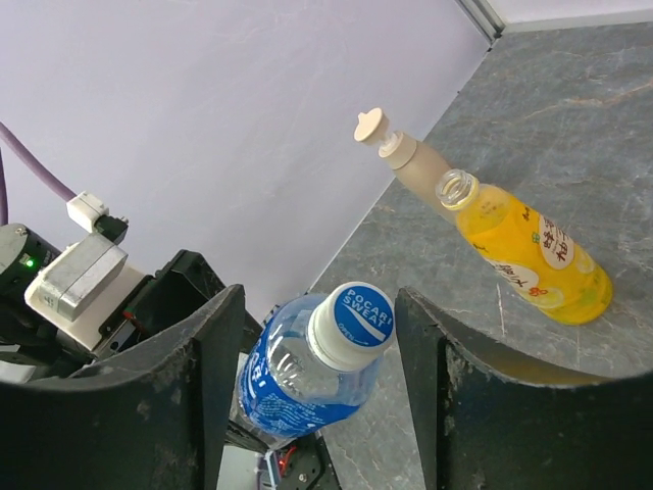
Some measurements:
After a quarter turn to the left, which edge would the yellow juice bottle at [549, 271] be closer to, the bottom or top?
top
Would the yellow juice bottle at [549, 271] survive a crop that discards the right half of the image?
no
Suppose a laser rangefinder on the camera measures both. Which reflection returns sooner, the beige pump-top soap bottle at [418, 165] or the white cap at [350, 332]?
the white cap
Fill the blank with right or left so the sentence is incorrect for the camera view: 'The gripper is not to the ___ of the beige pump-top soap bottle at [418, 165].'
left
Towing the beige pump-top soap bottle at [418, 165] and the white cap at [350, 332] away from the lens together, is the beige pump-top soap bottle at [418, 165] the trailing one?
no
